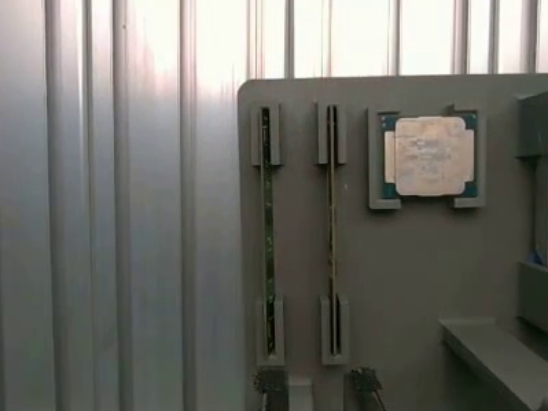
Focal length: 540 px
Q: Checking: how far is the spot at (62, 0) from my camera right now? A rough figure will do.
A: 32 cm.
Q: I'd like the distance from the camera to the spot at (245, 173). A rough figure will do.
A: 32 cm.
Q: Compute the depth of the spot at (530, 281) in camera coordinates. A rough figure will do.
A: 30 cm.
Q: How far is the spot at (72, 206) from me, looking through this camera? A rough figure will do.
A: 33 cm.
Q: What's the distance to the spot at (197, 149) from the camera position? A rough figure will do.
A: 32 cm.
Q: What depth does the camera see the spot at (220, 369) at? A rough figure will do.
A: 33 cm.
